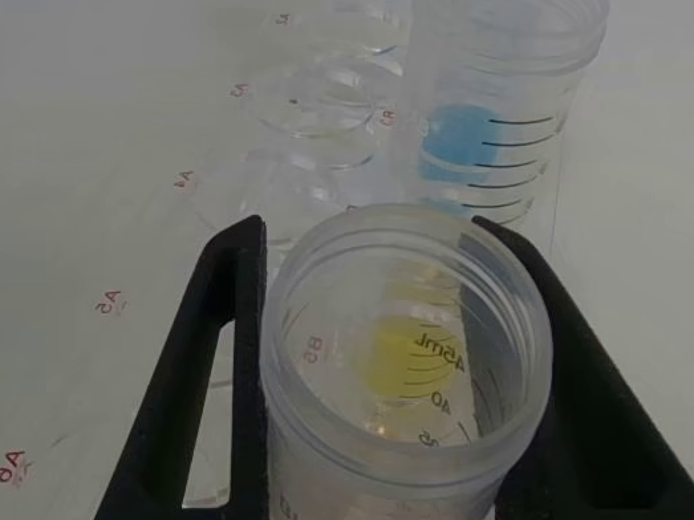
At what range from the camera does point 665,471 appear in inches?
3.24

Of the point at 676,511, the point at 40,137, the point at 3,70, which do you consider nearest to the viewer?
the point at 676,511

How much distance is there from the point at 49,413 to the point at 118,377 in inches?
0.80

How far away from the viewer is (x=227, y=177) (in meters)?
0.29

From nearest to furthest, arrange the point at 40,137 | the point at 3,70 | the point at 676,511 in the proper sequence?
the point at 676,511, the point at 40,137, the point at 3,70

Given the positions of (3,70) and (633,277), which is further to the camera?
(3,70)

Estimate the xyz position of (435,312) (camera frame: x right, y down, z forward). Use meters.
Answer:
(0.011, 0.007, 0.110)

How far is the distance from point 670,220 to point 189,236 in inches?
6.47

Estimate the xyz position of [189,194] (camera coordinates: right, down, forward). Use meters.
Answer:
(-0.054, -0.022, 0.287)

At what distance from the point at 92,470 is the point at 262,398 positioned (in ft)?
0.44

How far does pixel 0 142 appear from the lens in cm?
29.8

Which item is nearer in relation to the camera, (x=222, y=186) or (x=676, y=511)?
(x=676, y=511)

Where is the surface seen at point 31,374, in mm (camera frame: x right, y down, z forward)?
(-86, 31, 228)

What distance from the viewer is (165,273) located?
260 mm

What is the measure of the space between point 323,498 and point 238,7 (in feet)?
1.06

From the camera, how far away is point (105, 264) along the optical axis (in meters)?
0.26

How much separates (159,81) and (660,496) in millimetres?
288

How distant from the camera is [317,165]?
0.30 meters

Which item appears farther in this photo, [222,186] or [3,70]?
[3,70]

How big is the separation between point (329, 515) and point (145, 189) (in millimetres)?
211

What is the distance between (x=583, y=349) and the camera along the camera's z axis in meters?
0.10

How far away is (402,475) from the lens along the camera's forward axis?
0.281 feet

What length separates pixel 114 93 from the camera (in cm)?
32.4
